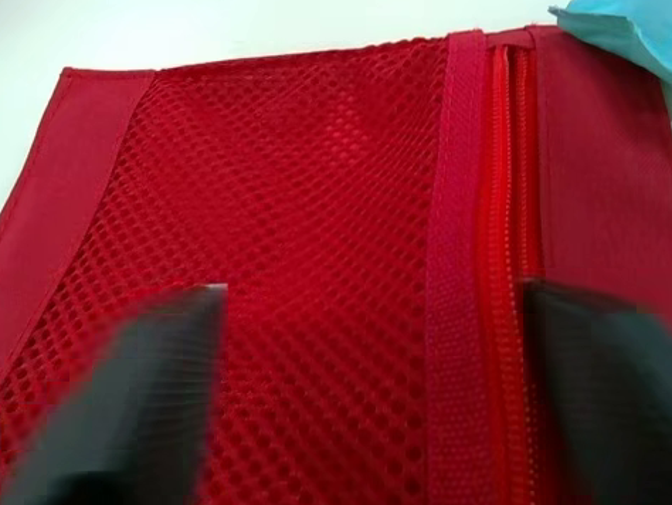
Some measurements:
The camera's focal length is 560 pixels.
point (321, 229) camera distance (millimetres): 136
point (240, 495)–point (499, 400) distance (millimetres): 48
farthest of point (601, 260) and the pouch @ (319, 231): pouch @ (319, 231)
